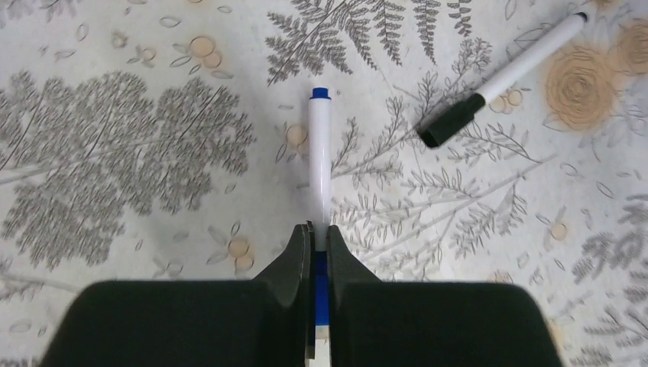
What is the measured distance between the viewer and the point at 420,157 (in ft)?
0.55

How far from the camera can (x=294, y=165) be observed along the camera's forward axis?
6.29 inches

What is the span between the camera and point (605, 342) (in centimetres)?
18.3

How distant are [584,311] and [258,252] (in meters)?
0.18

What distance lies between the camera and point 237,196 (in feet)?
0.52

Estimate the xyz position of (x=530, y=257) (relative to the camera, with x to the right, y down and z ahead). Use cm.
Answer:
(11.1, 3.8, 17.6)

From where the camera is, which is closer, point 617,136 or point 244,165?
point 244,165

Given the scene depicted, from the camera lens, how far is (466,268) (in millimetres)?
172

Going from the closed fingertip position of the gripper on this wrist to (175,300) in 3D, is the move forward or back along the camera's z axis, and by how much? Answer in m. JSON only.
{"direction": "back", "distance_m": 0.116}

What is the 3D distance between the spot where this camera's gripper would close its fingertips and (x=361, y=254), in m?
0.03

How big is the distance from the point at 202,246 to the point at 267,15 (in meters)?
0.11

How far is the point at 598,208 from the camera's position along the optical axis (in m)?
0.18

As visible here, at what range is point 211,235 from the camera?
0.16 m

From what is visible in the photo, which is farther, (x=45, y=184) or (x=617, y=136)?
(x=617, y=136)

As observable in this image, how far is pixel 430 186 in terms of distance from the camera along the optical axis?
168 millimetres

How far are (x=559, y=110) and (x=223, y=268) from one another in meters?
0.19

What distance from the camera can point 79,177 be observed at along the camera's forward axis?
14.9cm

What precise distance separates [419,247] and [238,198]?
0.09 m

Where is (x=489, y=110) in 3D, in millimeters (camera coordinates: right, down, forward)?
(85, -40, 170)

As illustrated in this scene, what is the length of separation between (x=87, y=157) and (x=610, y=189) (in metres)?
0.27

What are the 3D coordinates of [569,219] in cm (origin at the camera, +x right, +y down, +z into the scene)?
(13.3, 1.7, 17.7)

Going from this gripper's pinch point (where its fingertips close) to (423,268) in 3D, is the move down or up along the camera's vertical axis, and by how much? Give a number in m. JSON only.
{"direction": "down", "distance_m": 0.023}

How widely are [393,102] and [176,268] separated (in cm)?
13.3

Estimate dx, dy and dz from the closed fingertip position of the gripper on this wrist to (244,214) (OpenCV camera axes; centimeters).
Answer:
(-3.7, -0.6, 0.9)

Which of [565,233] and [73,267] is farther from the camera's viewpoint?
[565,233]
